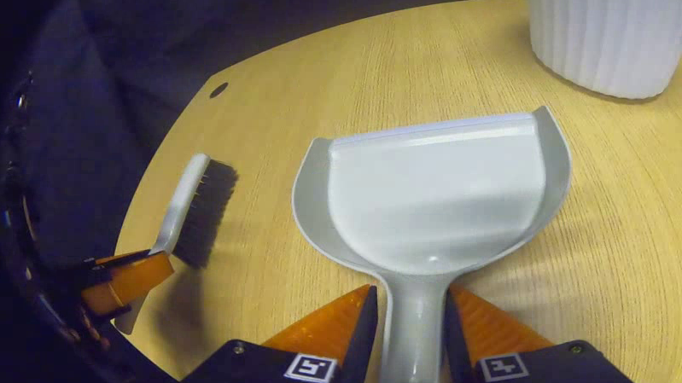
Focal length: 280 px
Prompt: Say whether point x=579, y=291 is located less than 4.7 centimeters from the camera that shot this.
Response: No

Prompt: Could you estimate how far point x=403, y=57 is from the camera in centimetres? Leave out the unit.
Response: 32.0

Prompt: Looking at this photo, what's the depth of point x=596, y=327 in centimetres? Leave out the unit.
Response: 9.0

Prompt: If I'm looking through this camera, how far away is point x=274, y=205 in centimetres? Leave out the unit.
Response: 26.3

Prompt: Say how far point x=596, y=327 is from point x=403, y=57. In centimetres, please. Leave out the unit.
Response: 38.9

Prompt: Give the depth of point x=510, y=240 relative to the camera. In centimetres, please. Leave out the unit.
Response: 14.5

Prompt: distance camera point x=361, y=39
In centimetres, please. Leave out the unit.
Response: 40.5

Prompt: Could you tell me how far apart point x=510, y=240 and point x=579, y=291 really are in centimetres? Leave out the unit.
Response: 6.3

